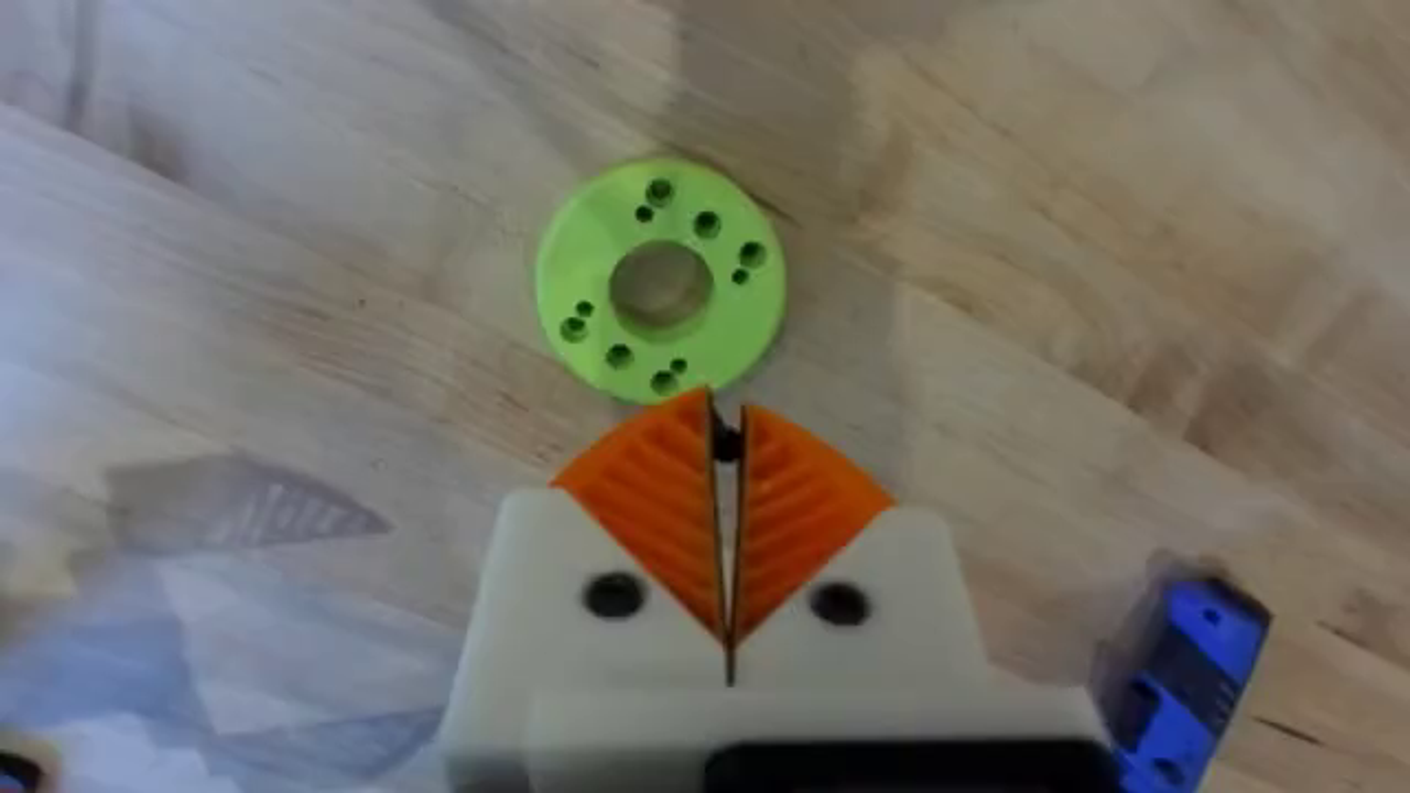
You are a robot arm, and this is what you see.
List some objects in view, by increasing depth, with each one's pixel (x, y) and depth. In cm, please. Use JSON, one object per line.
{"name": "green plastic ring", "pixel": [631, 205], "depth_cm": 27.0}
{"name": "blue plastic part", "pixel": [1168, 721], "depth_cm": 37.2}

